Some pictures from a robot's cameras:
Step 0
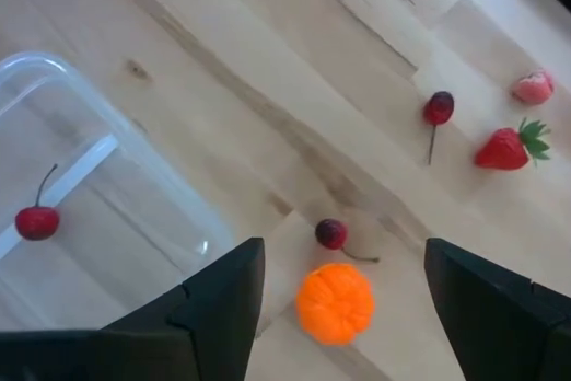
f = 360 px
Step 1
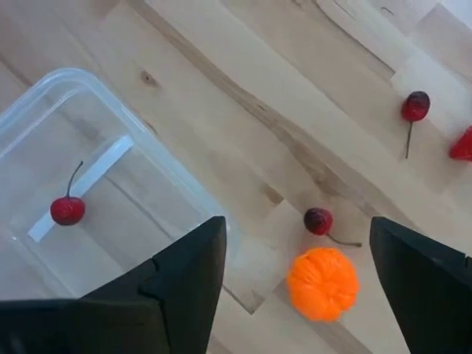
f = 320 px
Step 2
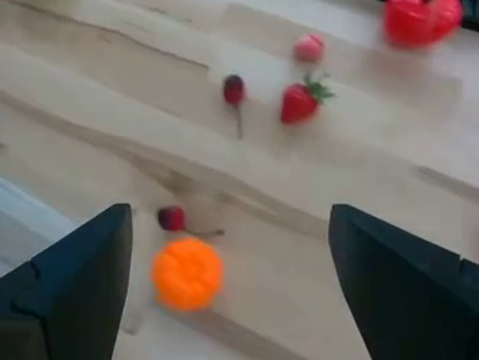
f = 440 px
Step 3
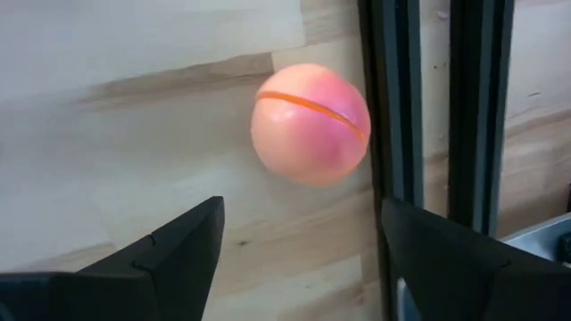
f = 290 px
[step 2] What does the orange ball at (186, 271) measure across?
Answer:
51 mm.
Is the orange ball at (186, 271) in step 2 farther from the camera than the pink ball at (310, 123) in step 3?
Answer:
Yes.
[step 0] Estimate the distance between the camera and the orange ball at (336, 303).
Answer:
224 mm.
